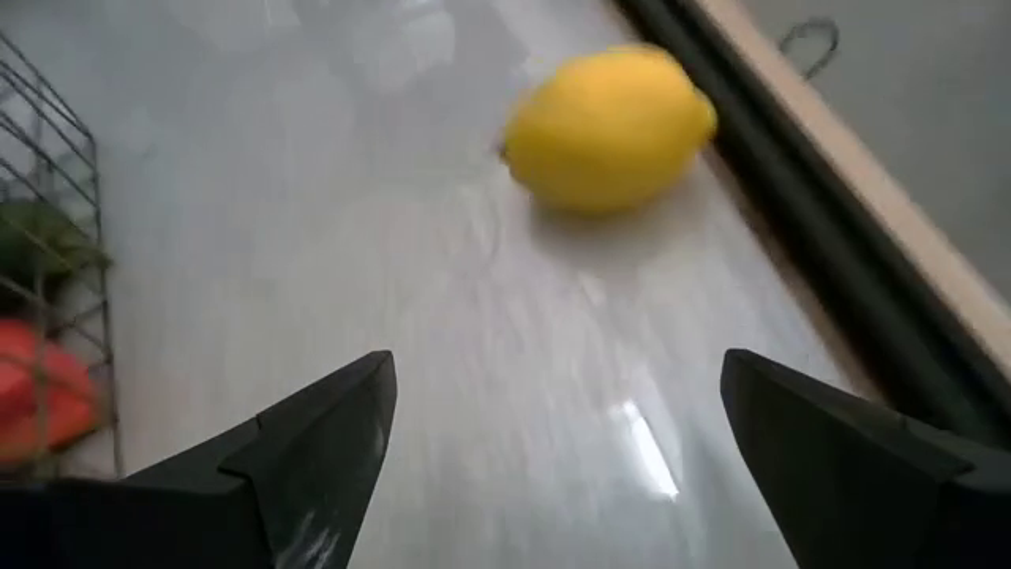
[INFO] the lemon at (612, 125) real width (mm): 64
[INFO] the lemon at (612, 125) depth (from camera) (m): 0.162
